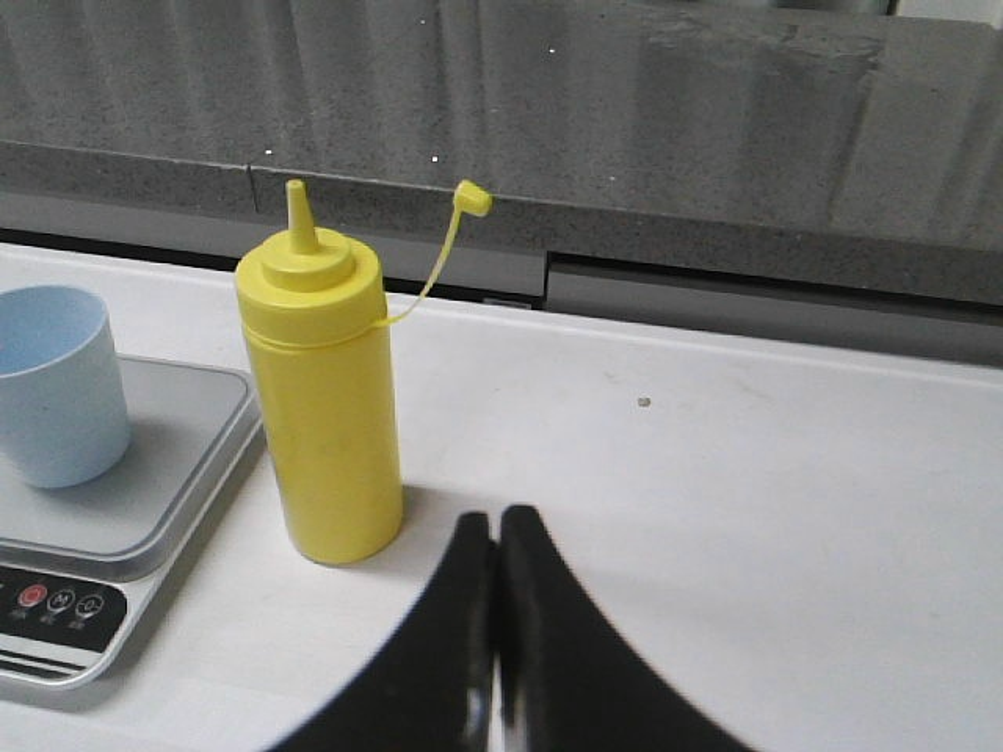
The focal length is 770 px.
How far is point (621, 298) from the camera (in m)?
0.59
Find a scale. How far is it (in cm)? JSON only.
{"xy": [88, 549], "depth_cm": 36.6}
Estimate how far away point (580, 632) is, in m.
0.08
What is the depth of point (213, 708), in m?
0.34
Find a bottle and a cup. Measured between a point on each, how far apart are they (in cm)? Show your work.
Bottle: pixel (311, 298), depth ~ 30.6 cm
Cup: pixel (65, 419), depth ~ 36.2 cm
Gap across the image ~ 13.8 cm
Depth gap = 36.2 - 30.6 = 5.6 cm
Distance = sqrt(gap across the image**2 + depth gap**2) = sqrt(13.8**2 + 5.6**2) = 14.9 cm
